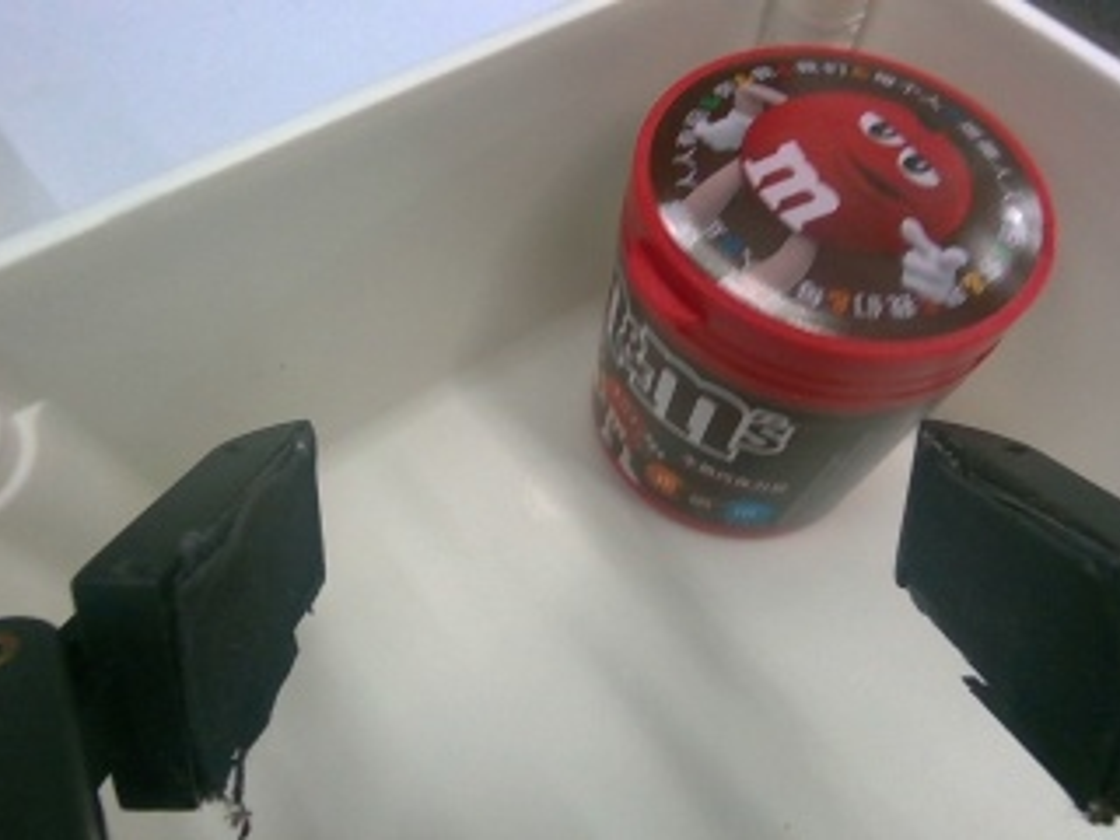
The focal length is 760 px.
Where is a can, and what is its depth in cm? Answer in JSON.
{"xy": [838, 232], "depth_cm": 10.8}
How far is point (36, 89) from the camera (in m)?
0.231
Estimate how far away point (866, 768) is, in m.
0.144
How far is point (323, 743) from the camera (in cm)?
14.4
